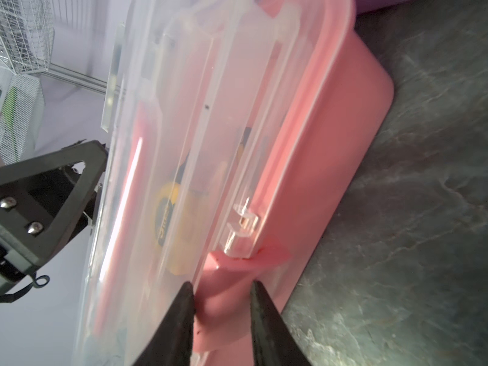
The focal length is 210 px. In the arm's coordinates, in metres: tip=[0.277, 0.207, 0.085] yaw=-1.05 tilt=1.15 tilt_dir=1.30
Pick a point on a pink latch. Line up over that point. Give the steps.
Pink latch: at (224, 298)
Where the gripper would land: (319, 279)
Gap right in the picture: about 0.010 m (measured in the arm's xy plane; from this camera angle, the point appears left of the landing spot)
Gap up in the picture: about 0.002 m
Picture right, in the arm's axes = (cos(yaw), sin(yaw)) = (cos(-1.05), sin(-1.05)) = (0.498, -0.867)
Picture up, in the arm's axes = (-sin(yaw), cos(yaw)) = (0.867, 0.498)
Move = gap right * picture right + gap up * picture up = 0.010 * (0.498, -0.867) + 0.002 * (0.867, 0.498) = (0.007, -0.008) m
New position = tip + move = (0.277, 0.207) + (0.007, -0.008) = (0.284, 0.199) m
Distance to move = sqrt(0.007^2 + (-0.008)^2) = 0.011 m
Lined up before moving (within 0.02 m)? 0.011 < 0.02, so yes
